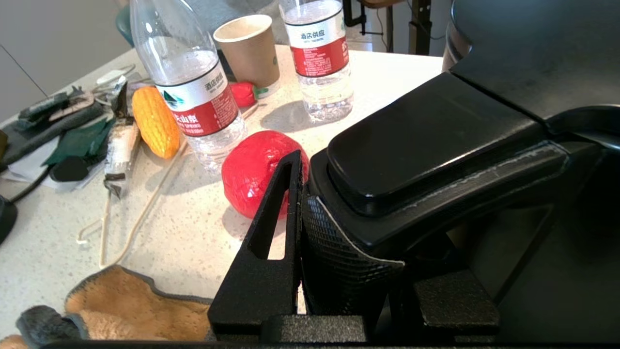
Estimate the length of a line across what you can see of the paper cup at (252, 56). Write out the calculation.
True size ≈ 6.6 cm
Edges: (228, 60), (275, 53)
Apparent size = √((275 - 228)² + (60 - 53)²) = 48 px
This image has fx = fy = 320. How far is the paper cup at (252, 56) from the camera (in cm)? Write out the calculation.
Depth = focal length · true size / apparent size = 320 · 6.6 / 48 = 44.0 cm
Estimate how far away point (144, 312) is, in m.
0.23
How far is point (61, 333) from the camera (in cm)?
21.6
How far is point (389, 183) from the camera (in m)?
0.07
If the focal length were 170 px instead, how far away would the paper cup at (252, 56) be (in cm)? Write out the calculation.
Depth = focal length · true size / apparent size = 170 · 6.6 / 48 = 23.4 cm
